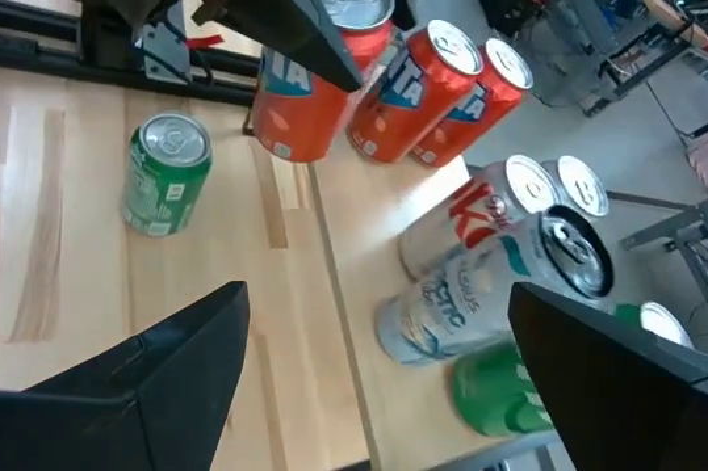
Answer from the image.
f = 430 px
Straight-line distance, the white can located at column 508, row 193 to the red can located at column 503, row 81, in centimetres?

The segment joining the white can located at column 508, row 193 and the red can located at column 503, row 81 has a length of 12.8 centimeters.

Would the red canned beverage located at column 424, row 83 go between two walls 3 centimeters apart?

no

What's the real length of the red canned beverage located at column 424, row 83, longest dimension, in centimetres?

Measured end to end, the red canned beverage located at column 424, row 83 is approximately 13.0 centimeters.

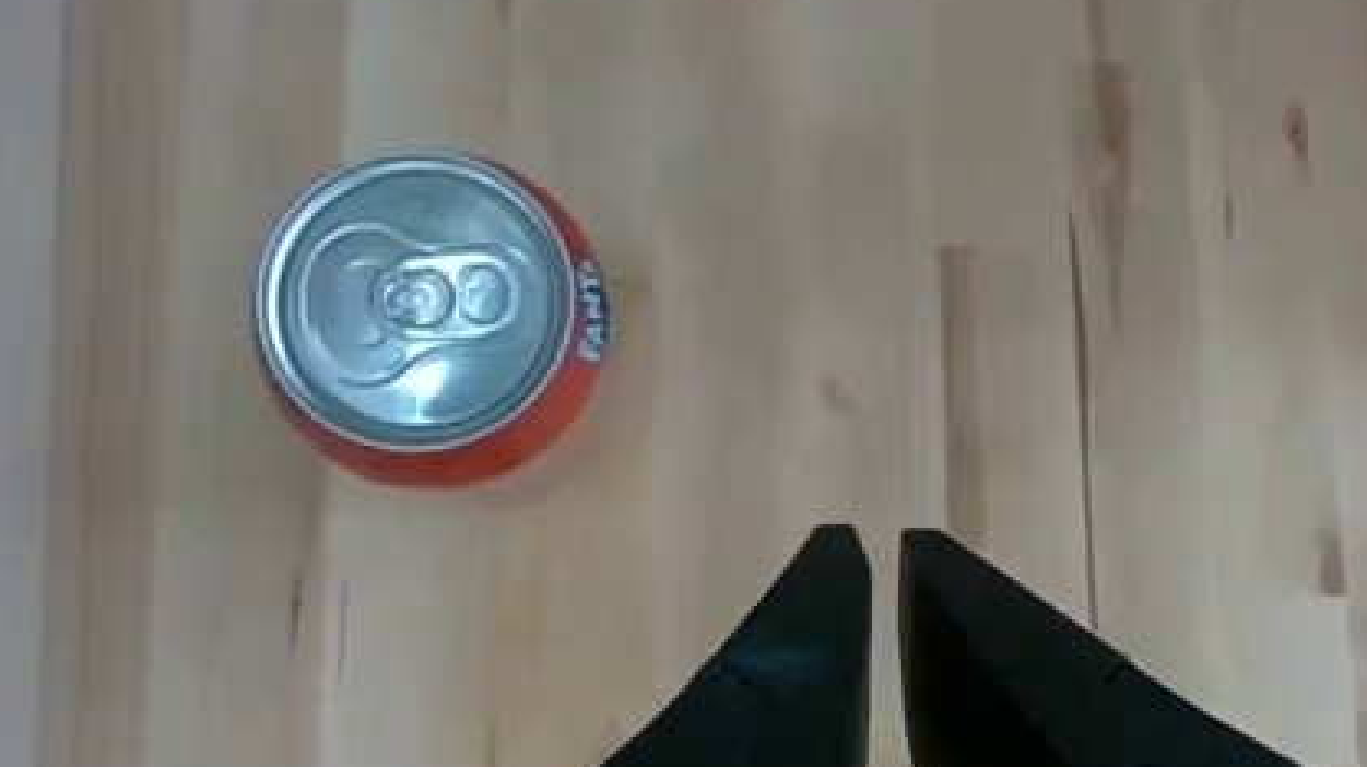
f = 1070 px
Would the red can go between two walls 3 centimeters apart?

no

